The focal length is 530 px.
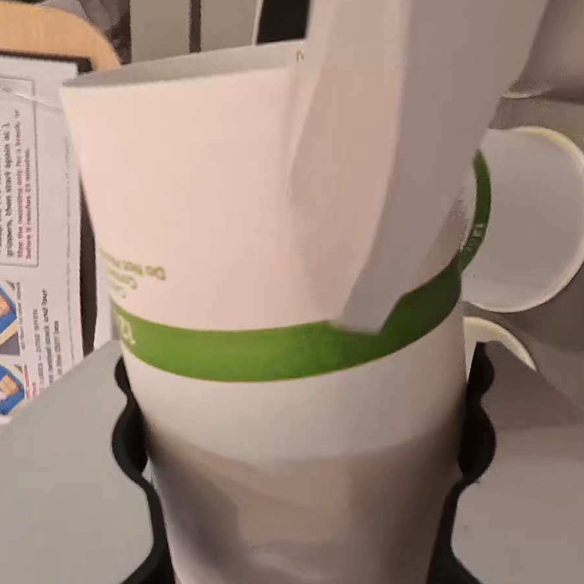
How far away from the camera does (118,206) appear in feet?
0.260

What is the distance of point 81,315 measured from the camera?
40.2cm

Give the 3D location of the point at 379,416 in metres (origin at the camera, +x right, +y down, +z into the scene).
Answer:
(0.015, 0.021, 0.085)

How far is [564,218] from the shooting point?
0.235 m

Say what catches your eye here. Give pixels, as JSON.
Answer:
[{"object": "green band", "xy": [254, 354]}]

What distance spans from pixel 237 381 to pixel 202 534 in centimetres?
3.9

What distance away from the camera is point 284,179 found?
0.070 meters

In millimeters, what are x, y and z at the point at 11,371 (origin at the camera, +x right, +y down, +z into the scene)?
(-215, 65, 404)

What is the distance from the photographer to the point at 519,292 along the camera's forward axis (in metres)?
0.250

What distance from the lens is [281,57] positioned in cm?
10.3

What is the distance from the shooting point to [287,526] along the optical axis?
91mm

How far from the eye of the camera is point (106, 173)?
0.257 feet
